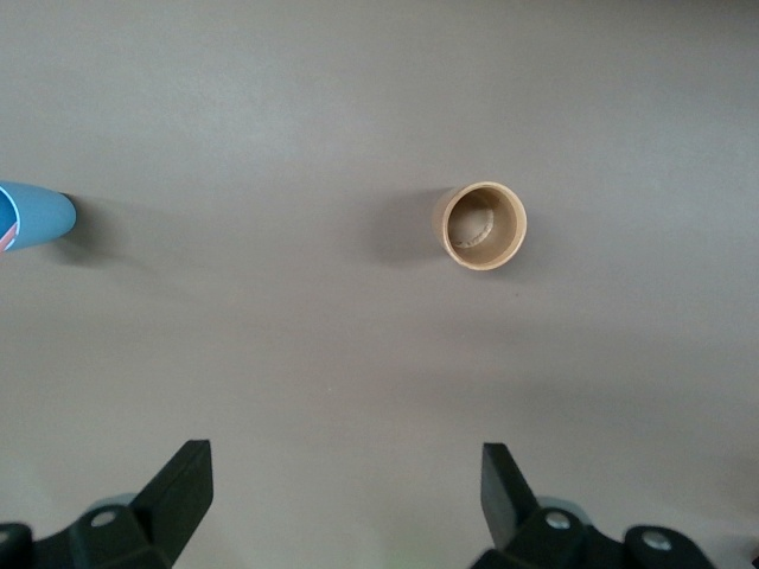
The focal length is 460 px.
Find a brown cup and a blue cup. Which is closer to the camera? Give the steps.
Brown cup: at (480, 225), depth ≈ 55.1 cm
Blue cup: at (37, 216), depth ≈ 49.1 cm
Compare the depths: 49.1 < 55.1
Closer: blue cup
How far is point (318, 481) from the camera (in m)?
0.63
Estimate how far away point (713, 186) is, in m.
0.54
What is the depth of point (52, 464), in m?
0.64
